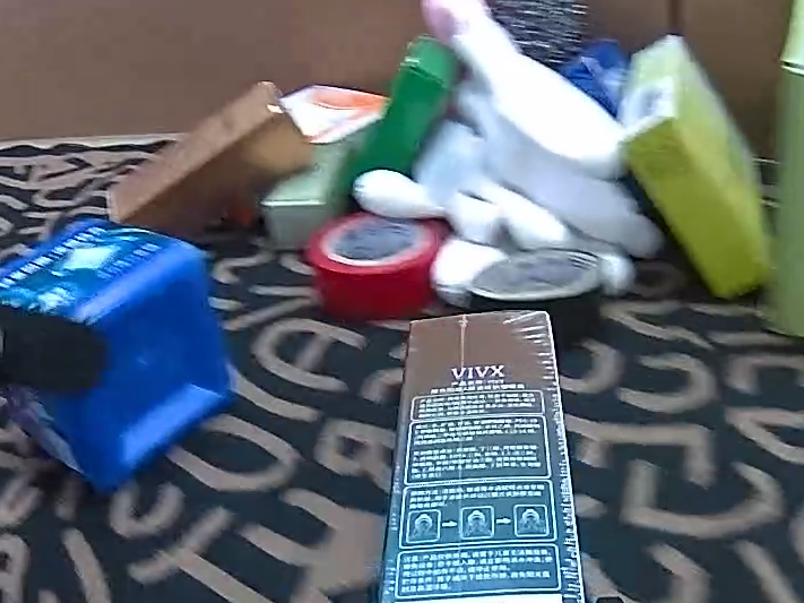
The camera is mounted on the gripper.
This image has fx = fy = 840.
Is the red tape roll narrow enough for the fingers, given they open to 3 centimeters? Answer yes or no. No
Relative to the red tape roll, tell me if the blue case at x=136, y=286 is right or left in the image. Left
